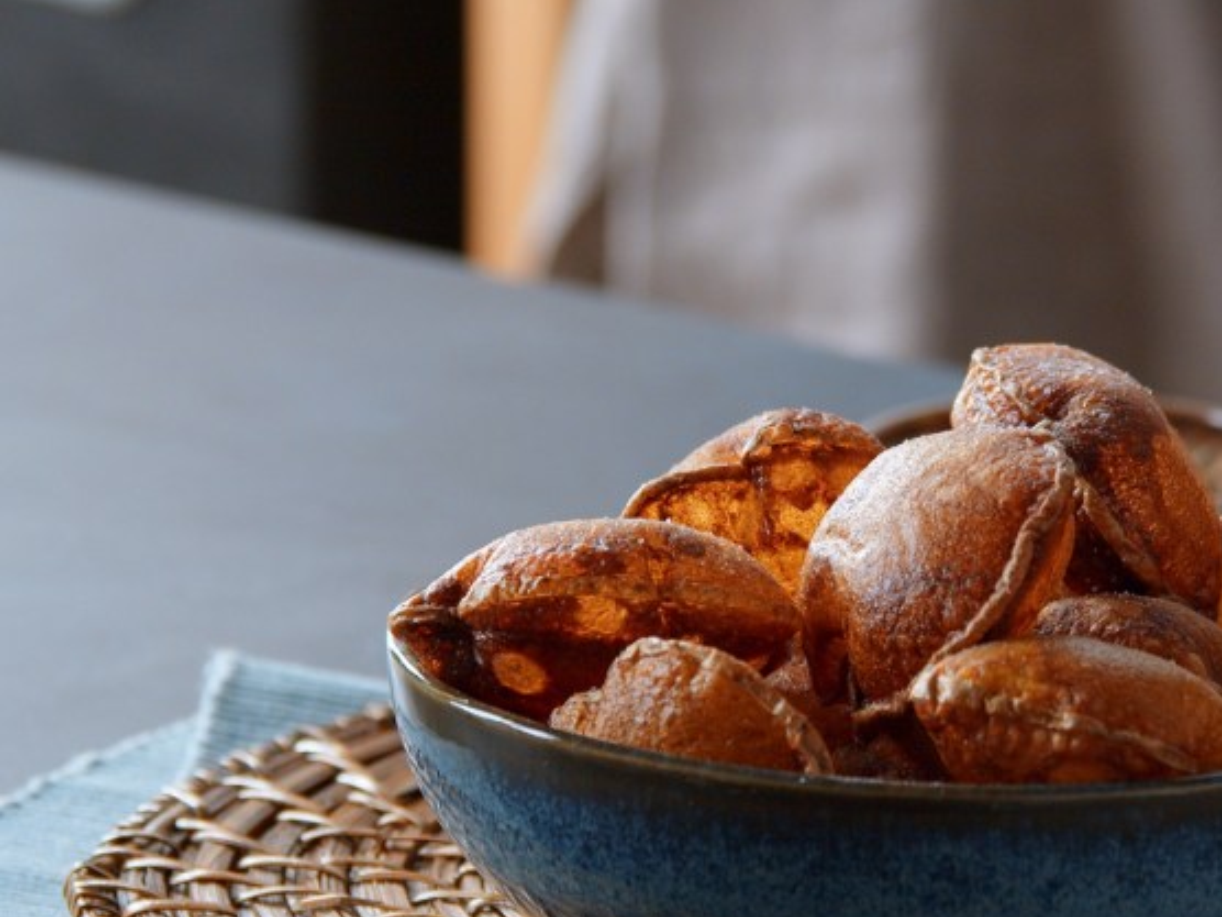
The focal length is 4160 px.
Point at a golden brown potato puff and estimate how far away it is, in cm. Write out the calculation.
Position in the image: (587, 610)
Edge pixels: (394, 632), (781, 588)
Apparent size = sqrt((781 - 394)^2 + (632 - 588)^2) = 389 px
True size: about 7.6 cm
Depth = focal length * true size / apparent size = 4160 * 7.6 / 389 = 81.3 cm
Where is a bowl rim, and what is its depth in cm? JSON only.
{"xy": [992, 794], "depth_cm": 74.4}
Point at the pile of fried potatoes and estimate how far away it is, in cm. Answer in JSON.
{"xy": [917, 601], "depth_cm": 78.9}
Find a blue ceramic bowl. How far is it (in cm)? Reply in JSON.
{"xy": [981, 854], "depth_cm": 74.8}
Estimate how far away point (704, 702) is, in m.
0.77
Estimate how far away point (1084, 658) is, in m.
0.77
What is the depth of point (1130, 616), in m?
0.80
